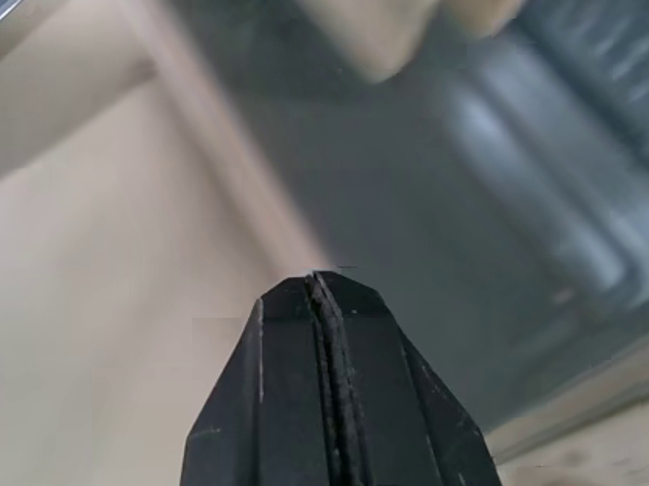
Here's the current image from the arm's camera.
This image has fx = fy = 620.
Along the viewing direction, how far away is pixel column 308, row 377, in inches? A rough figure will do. 3 in
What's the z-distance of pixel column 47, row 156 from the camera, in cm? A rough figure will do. 25 cm
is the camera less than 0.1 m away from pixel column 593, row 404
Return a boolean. false
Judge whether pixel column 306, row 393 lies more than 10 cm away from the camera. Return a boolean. false
